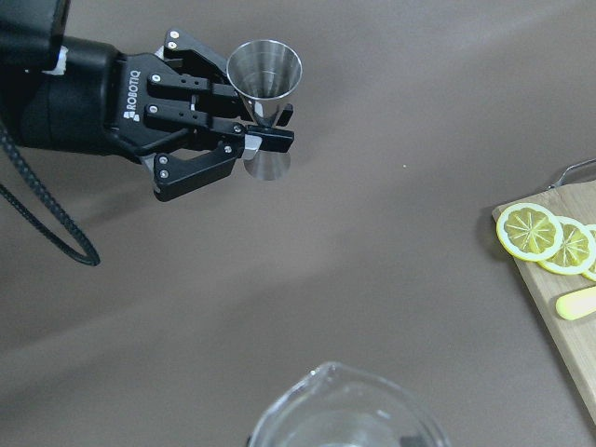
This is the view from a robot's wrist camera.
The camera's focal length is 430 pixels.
Using depth, how far is the steel double-cone jigger at <264, 73> from the surface at <399, 262> in centimeters? Number only.
23.2

Using depth, how far is the surface at <206, 162> from the spout at <346, 421> in centimeters? Number only.
25.7

Using depth, how far is the surface at <509, 420> from the surface at <345, 364> in centimeters? Number only.
15.1

Using depth, how far is the surface at <557, 88> from the surface at <195, 86> in centimeters? Number only.
42.1

Quick one: depth of the spout at <346, 421> in centimeters? Number only.
38.1

Please tell me the depth of the surface at <206, 162> as seen from the camera. In centimeters, please. Number only.
28.9

